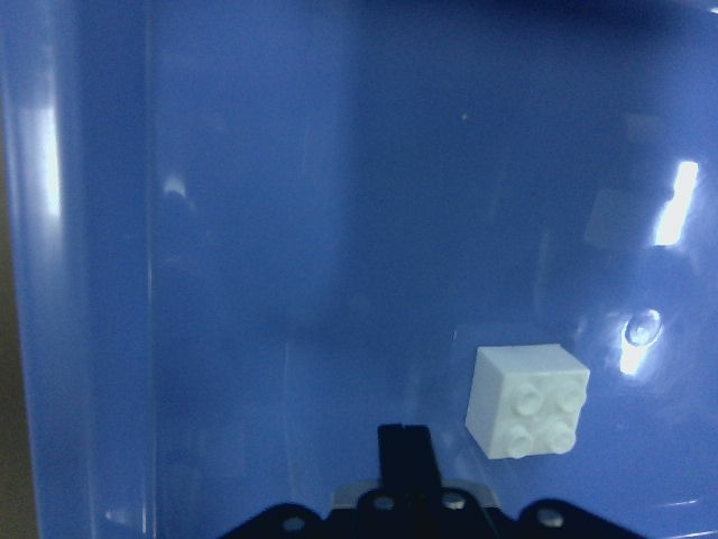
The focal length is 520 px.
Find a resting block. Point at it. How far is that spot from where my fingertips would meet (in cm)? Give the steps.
Where the fingertips would meet: at (402, 458), depth: about 16.0 cm
Resting block: at (527, 398), depth: about 16.8 cm
Forward = object depth - fingertip depth = 16.8 - 16.0 = 0.8 cm
Right of the fingertips: about 4.1 cm
Down from the fingertips: about -1.7 cm
Total distance = sqrt(forward^2 + right^2 + down^2) = sqrt(0.8^2 + 4.1^2 + (-1.7)^2) = 4.5 cm
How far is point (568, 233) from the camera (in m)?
0.176
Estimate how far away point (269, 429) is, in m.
0.173
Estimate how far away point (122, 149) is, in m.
0.127
